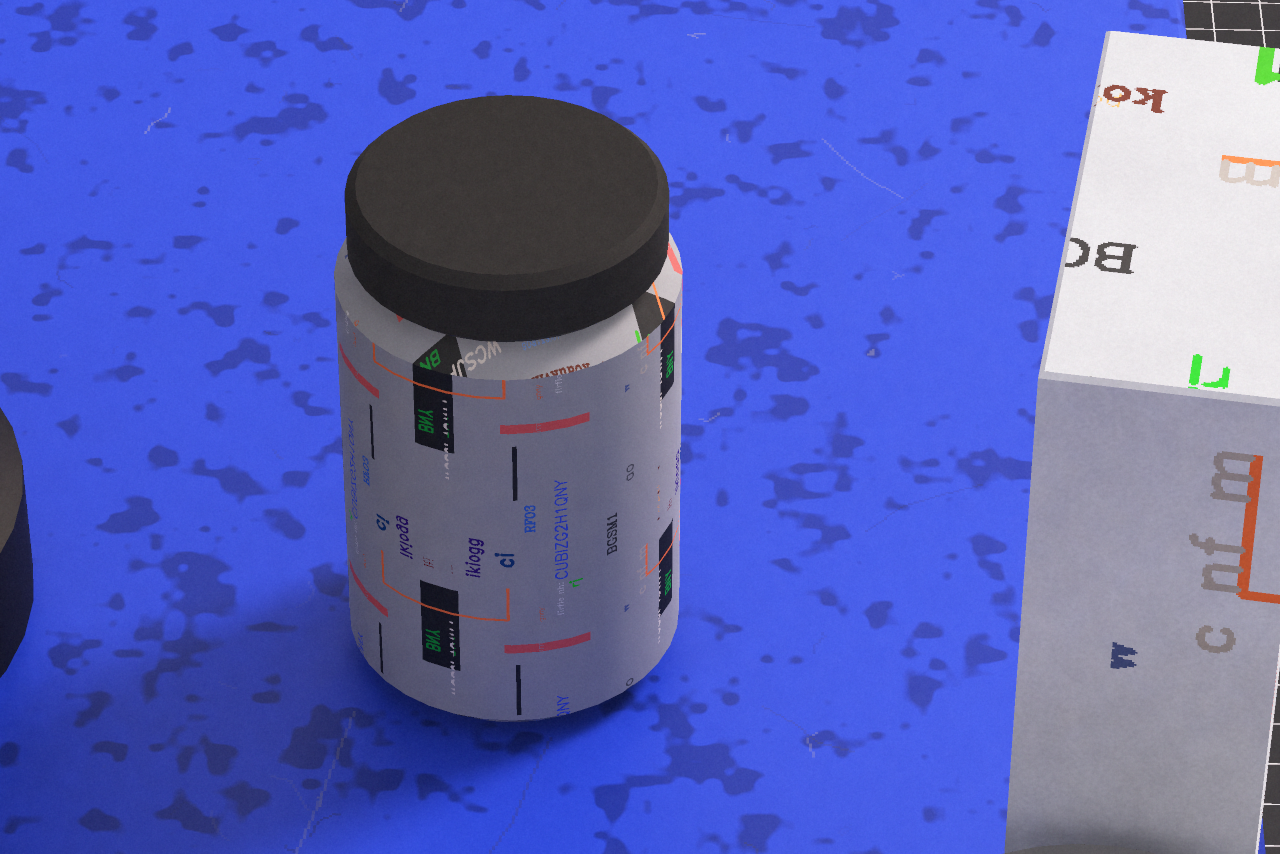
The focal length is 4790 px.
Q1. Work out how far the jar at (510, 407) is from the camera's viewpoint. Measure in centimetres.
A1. 85.1 cm

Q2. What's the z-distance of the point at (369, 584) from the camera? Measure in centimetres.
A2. 89.7 cm

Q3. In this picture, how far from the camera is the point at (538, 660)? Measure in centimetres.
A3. 89.0 cm

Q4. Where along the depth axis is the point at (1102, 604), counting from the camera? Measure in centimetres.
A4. 71.4 cm

